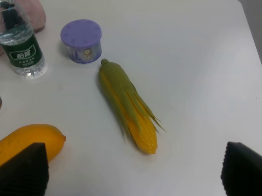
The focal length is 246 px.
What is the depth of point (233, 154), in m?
0.11
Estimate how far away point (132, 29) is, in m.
0.58
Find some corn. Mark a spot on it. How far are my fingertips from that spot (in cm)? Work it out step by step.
Where the fingertips would meet: at (139, 162), depth ≈ 12.0 cm
Corn: at (127, 106), depth ≈ 39.9 cm
Forward = object depth - fingertip depth = 39.9 - 12.0 = 27.9 cm
Right of the fingertips ≈ -0.9 cm
Down from the fingertips ≈ -2.0 cm
Distance = √(forward² + right² + down²) = √(27.9² + (-0.9)² + (-2.0)²) = 28.0 cm
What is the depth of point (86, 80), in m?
0.48
